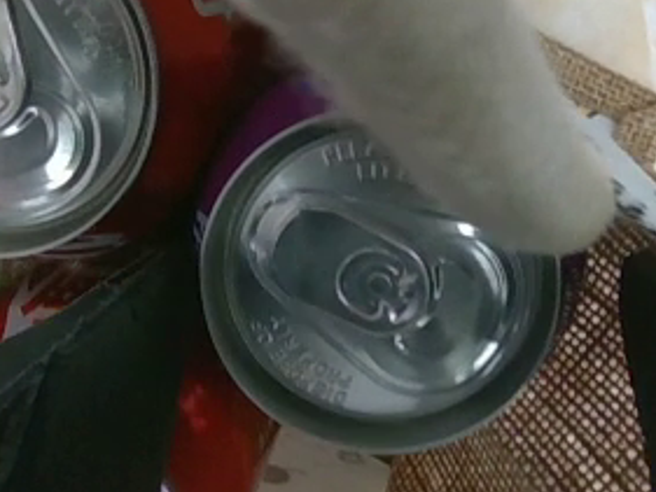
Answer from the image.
- viewer distance to the point at (297, 110): 0.14 m.
- estimated depth of the point at (108, 194): 0.14 m.
- farthest of the point at (194, 252) and the point at (316, 180): The point at (194, 252).
- the point at (155, 117) distance from the point at (194, 252): 0.03 m.
- the point at (304, 462) range from camera: 0.24 m.
- sensor-to-point at (561, 301) distance: 0.14 m.
- depth of the point at (155, 117): 0.13 m.
